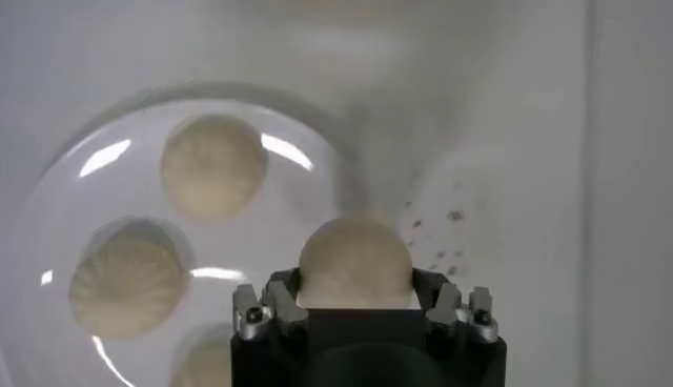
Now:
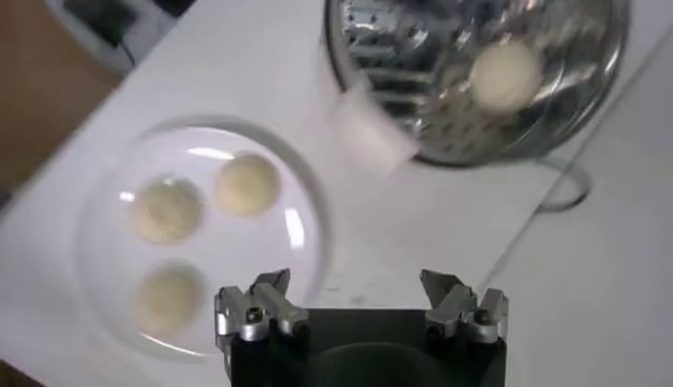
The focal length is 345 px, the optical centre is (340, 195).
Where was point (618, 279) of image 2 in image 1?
[645, 136]
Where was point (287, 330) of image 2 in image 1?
on the gripper
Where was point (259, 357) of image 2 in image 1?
on the gripper
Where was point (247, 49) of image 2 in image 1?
[85, 20]
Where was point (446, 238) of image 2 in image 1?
[432, 166]
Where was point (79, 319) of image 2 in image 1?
out of view
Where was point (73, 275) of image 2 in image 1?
out of view
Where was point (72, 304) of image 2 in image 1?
out of view
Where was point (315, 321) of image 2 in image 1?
on the gripper
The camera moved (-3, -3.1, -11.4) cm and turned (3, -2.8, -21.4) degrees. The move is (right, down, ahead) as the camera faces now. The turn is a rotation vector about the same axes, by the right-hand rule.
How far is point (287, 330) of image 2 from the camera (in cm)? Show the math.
In image 1: it moves with the camera, so can't triangulate
Estimated depth ~ 13.9 cm
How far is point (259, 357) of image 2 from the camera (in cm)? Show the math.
In image 1: it moves with the camera, so can't triangulate
Estimated depth ~ 12.8 cm
